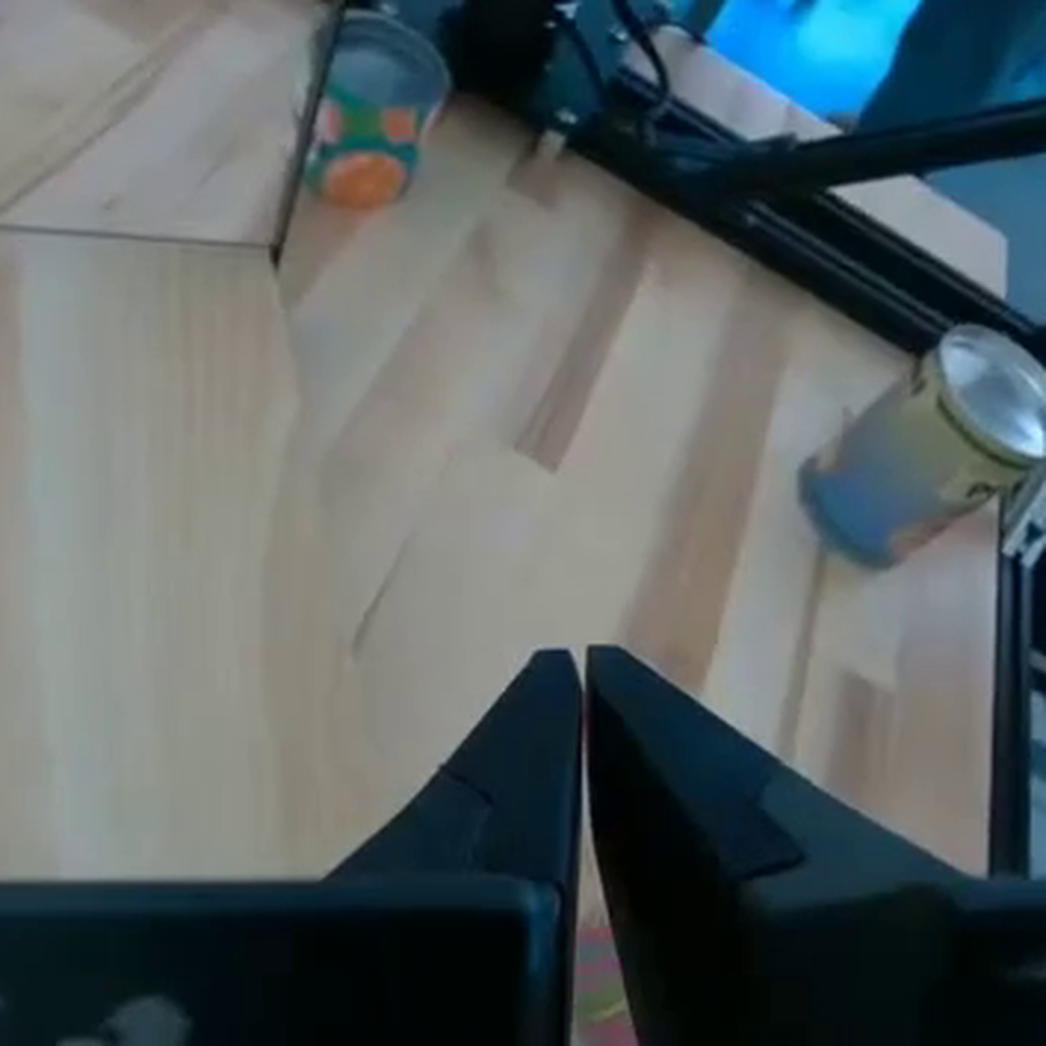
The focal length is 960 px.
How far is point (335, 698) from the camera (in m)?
0.280
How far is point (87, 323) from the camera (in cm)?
31.1
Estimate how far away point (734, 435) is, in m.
0.466
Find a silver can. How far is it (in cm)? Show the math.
Location: (970, 421)
Endpoints: (832, 544), (1036, 361)
Size in the image = √((1036 - 832)² + (544 - 361)²) = 274 px
Actual size ≈ 11.8 cm
Depth = focal length · actual size / size in the image = 960 · 11.8 / 274 = 41.3 cm
